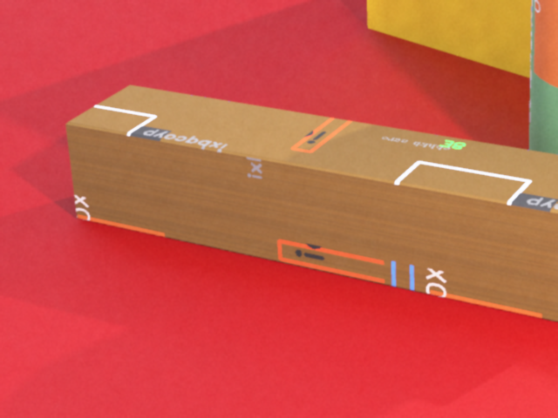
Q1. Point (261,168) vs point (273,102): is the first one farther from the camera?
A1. nope

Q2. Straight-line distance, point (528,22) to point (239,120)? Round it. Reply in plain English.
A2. Going straight from point (528,22) to point (239,120) covers 18 centimeters.

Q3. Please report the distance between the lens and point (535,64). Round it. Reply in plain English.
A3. Point (535,64) has a depth from the camera of 55 centimeters.

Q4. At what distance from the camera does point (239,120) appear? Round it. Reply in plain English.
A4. The z-distance from the camera to point (239,120) is 55 centimeters.

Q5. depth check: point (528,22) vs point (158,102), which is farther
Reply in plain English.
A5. Depth comparison of point (528,22) and point (158,102): the farther is point (528,22).

